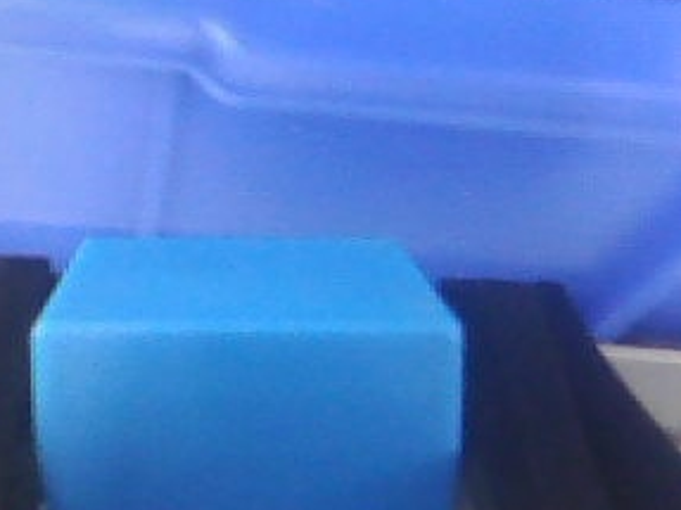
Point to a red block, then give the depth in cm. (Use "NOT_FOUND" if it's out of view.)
NOT_FOUND
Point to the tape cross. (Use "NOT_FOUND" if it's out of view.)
NOT_FOUND
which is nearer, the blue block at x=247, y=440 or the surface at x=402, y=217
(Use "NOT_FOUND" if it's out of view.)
blue block at x=247, y=440
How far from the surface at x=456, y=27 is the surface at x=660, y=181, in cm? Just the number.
6.8
